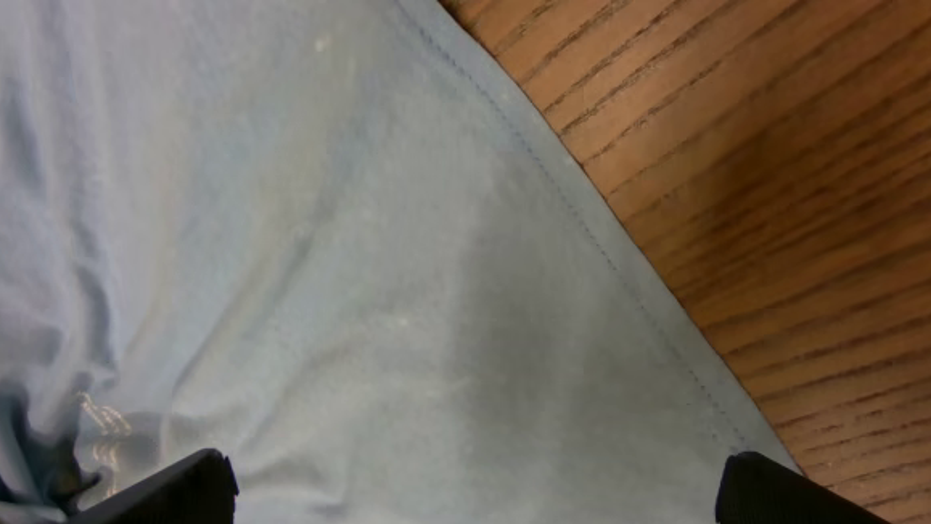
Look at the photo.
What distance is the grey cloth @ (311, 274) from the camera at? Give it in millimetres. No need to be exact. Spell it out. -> One hundred ninety-seven millimetres
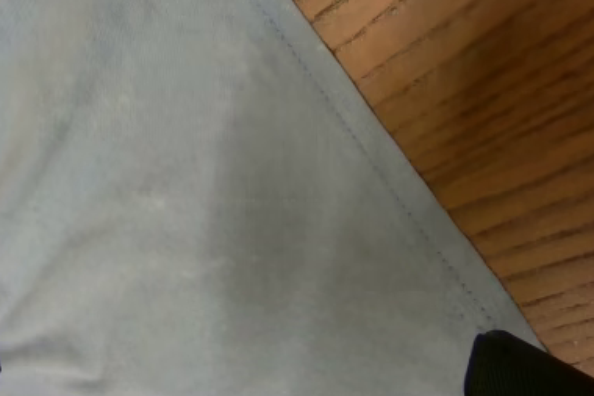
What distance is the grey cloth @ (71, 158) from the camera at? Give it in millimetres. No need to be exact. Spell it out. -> One hundred ninety-seven millimetres
